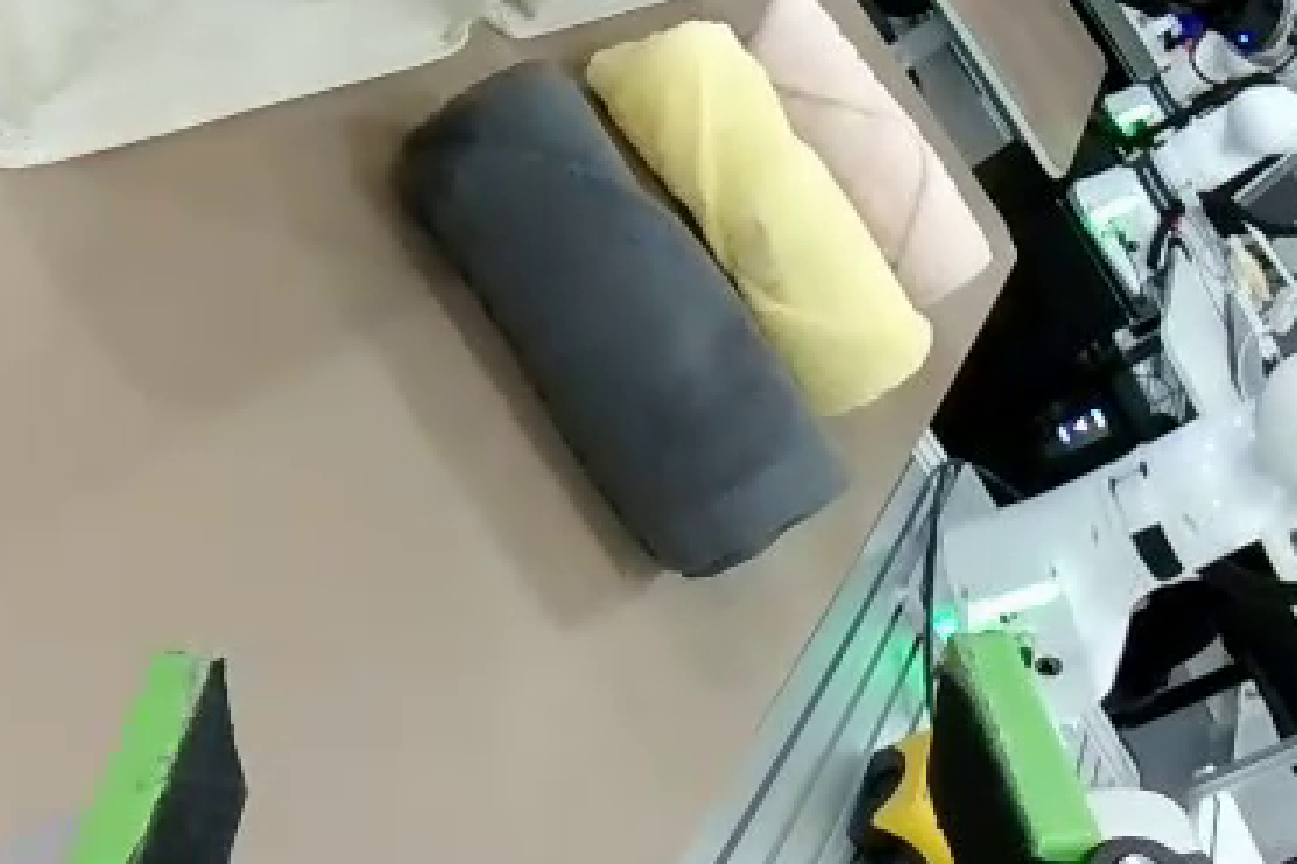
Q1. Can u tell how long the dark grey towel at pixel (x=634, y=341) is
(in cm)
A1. ~20.6 centimetres

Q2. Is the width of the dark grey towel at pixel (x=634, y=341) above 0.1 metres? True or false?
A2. false

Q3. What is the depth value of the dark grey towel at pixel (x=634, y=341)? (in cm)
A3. ~46.8 centimetres

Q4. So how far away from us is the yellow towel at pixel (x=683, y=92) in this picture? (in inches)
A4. ~24.5 inches

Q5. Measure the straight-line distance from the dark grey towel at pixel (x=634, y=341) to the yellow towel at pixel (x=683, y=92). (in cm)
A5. ~20.0 centimetres

